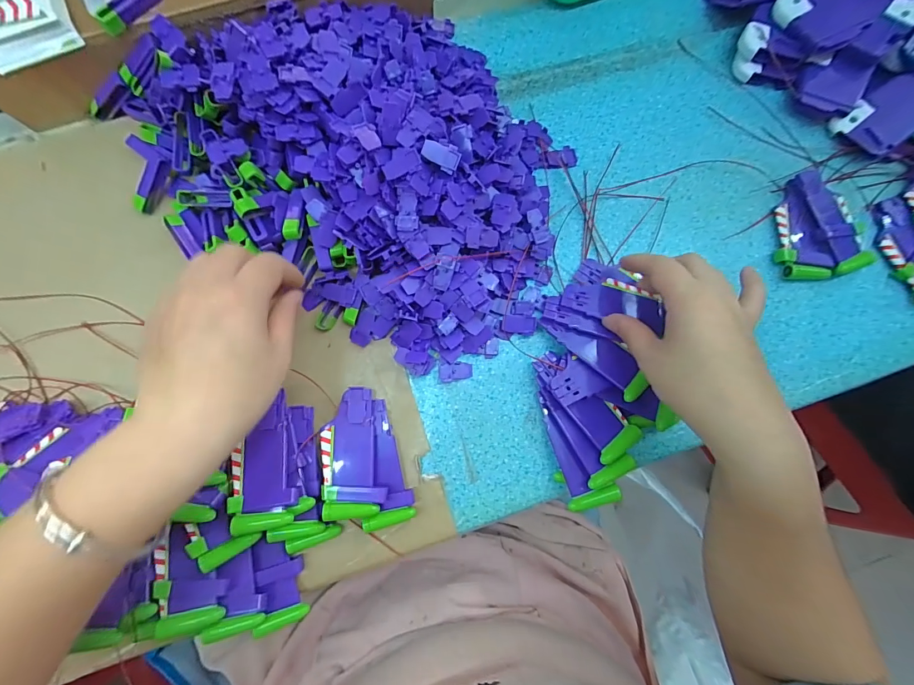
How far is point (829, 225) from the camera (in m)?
0.31
